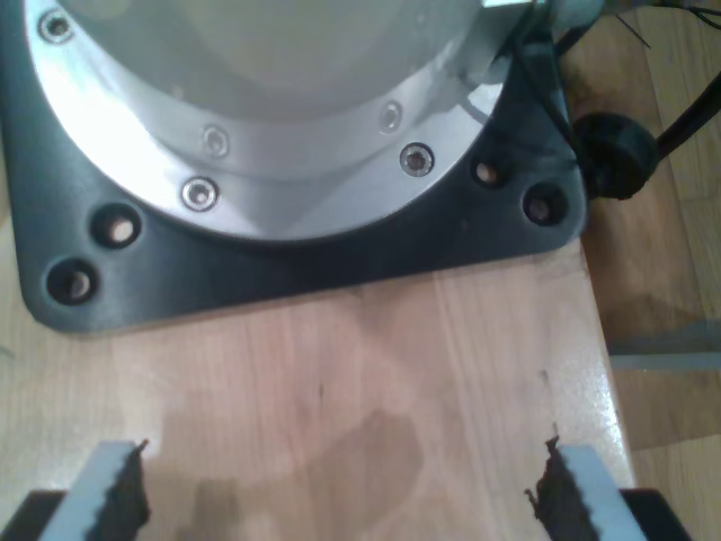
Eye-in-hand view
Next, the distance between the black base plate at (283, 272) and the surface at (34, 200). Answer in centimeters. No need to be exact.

about 6 cm

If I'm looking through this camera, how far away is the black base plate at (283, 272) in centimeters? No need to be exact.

about 16 cm

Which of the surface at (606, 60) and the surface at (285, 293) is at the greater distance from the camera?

the surface at (606, 60)

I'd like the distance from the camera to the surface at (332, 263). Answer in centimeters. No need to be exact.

about 16 cm

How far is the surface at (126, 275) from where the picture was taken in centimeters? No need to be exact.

about 17 cm

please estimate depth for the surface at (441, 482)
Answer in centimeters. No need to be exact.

about 18 cm

